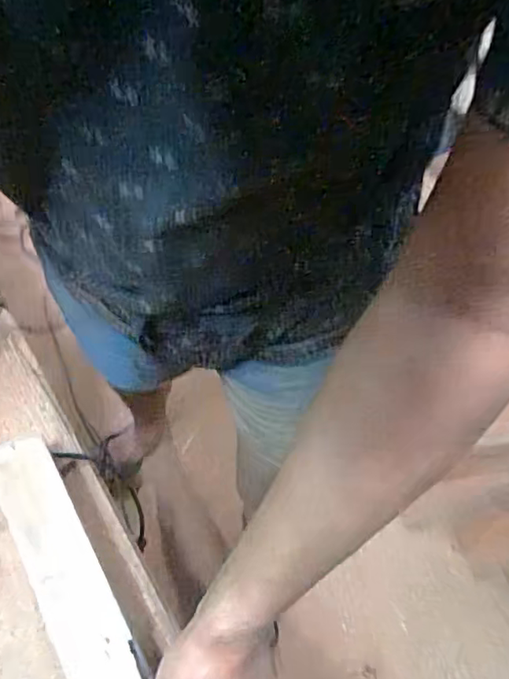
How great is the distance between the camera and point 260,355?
550mm

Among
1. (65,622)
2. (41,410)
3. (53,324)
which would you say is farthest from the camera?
(53,324)

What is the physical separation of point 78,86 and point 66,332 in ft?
4.403

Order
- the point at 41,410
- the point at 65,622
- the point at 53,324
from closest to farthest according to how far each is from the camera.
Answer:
the point at 65,622
the point at 41,410
the point at 53,324

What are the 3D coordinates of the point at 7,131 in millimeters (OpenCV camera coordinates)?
(-128, -104, 307)

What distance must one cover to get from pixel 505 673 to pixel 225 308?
1103 millimetres

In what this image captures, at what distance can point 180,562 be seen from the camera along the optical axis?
1.194 metres

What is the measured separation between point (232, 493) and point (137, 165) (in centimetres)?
102.0

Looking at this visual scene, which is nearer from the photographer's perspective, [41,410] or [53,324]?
[41,410]

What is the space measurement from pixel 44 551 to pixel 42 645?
0.508ft

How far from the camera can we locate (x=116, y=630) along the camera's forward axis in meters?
0.432

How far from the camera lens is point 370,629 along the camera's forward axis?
116.9 cm

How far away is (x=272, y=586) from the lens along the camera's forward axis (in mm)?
336

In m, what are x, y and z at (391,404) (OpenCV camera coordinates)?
(0.068, 0.036, 0.311)

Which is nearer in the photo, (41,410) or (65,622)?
(65,622)

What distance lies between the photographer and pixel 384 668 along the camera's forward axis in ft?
3.703

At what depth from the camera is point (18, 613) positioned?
54.7 cm

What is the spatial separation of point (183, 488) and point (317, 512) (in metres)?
1.005

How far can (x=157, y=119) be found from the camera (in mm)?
294

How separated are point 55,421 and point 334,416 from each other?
0.461m

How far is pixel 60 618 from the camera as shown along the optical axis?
1.411 ft

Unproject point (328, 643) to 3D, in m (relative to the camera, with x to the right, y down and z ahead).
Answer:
(0.150, 0.624, 1.141)
